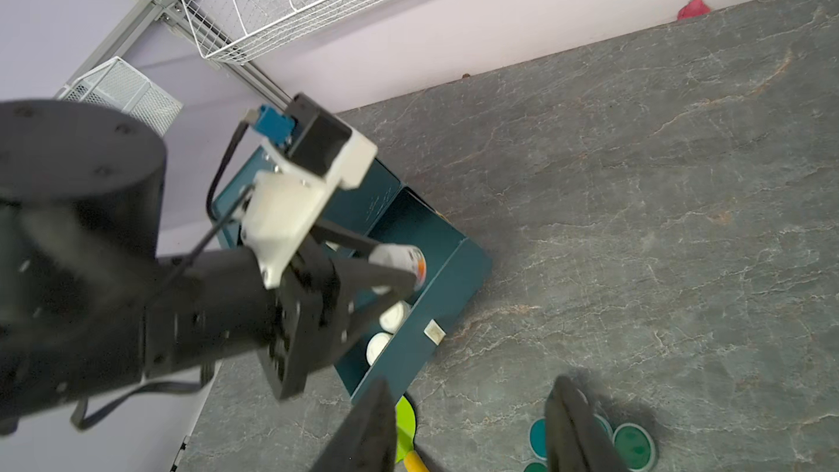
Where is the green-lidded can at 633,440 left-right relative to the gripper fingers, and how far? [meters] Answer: Best guess: 0.143 meters to the right.
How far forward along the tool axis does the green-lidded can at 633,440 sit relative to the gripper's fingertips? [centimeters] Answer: Around 14.9 centimeters to go.
